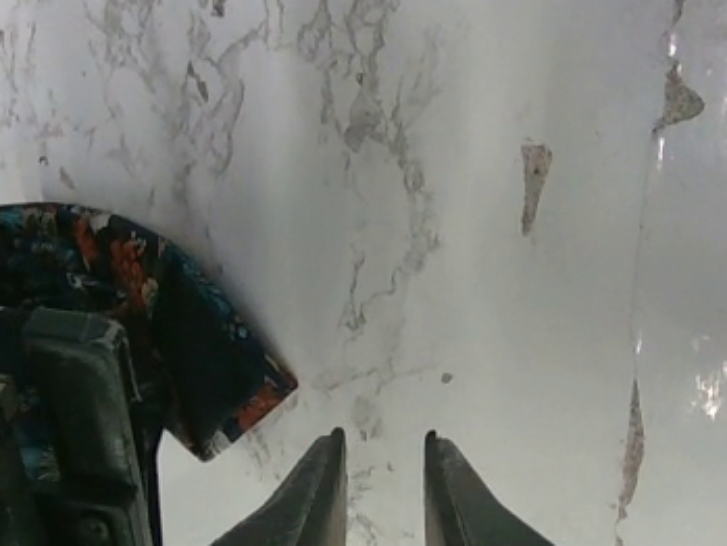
From the camera's viewpoint, the farther of the surface at 244,144 and the surface at 636,219 is the surface at 244,144.
The 3D distance between the surface at 440,155 and the surface at 138,219 comes to 0.14 m.
Measured from the camera, the surface at 259,113 is 0.24 m away.
